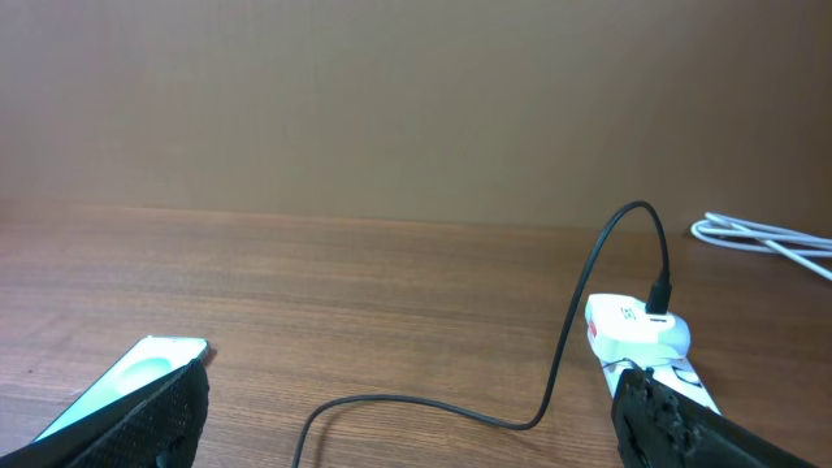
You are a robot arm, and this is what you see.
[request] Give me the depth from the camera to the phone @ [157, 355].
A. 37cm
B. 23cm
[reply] A.
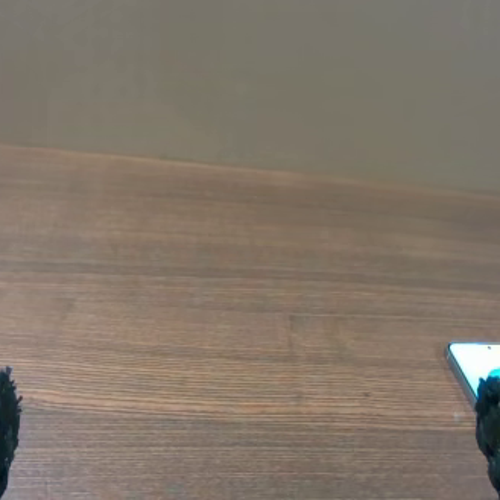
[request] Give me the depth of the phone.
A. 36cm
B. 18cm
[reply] A.
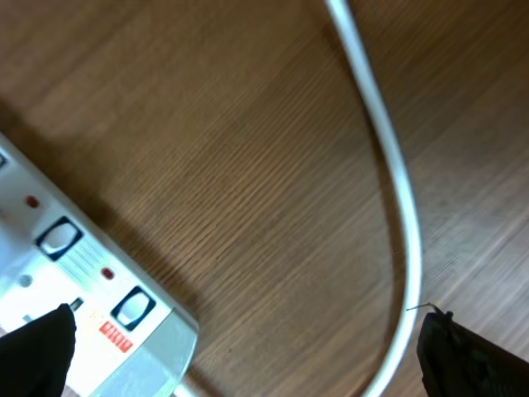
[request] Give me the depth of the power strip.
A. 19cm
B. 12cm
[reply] A.
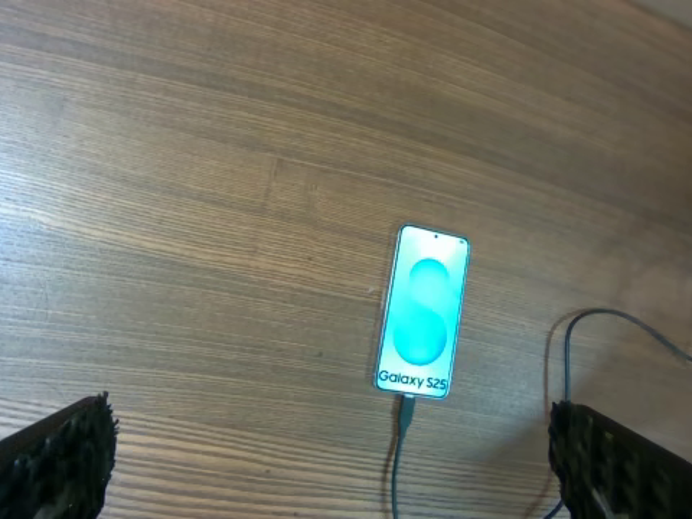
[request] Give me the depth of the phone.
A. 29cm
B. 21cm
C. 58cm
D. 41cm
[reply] D.
